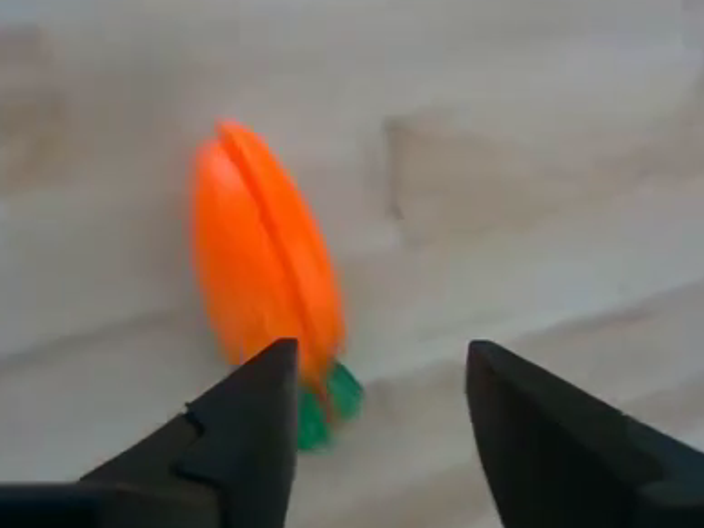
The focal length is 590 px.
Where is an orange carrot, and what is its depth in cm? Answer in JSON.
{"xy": [267, 283], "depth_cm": 15.1}
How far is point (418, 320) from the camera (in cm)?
20.6
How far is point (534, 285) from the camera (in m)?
0.218
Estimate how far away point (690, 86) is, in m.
0.219
